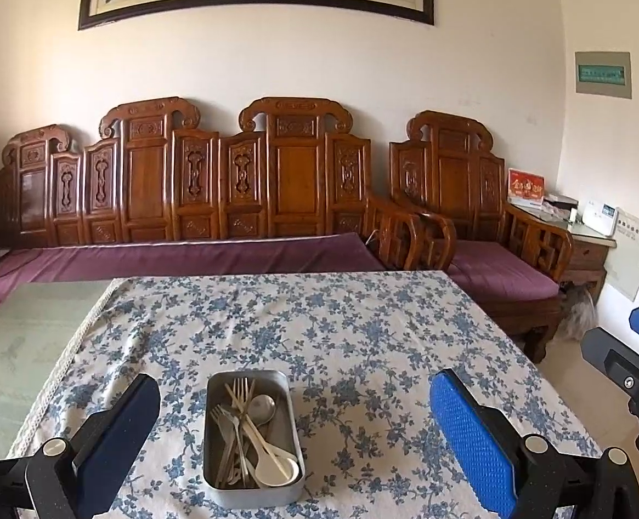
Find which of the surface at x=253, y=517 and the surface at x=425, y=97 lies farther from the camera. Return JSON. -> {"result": "surface at x=425, y=97"}
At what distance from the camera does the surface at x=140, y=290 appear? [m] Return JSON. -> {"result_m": 0.80}
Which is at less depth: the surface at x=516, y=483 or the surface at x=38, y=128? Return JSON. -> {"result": "surface at x=516, y=483"}
